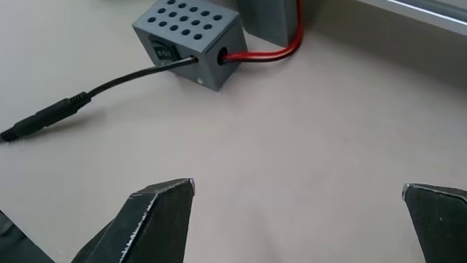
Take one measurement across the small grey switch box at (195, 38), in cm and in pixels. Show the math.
Real size ≈ 6.3 cm
Endpoints: (141, 16), (229, 53)
Size in pixels = √((229 − 141)² + (53 − 16)²) = 95 px
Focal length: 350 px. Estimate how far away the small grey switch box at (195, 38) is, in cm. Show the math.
Depth = focal length × real size ÷ size in pixels = 350 × 6.3 ÷ 95 = 23.2 cm
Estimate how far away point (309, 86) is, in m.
0.222
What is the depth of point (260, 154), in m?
0.198
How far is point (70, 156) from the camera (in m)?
0.212
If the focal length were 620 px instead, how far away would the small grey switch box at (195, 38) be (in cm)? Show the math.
Depth = focal length × real size ÷ size in pixels = 620 × 6.3 ÷ 95 = 41.1 cm
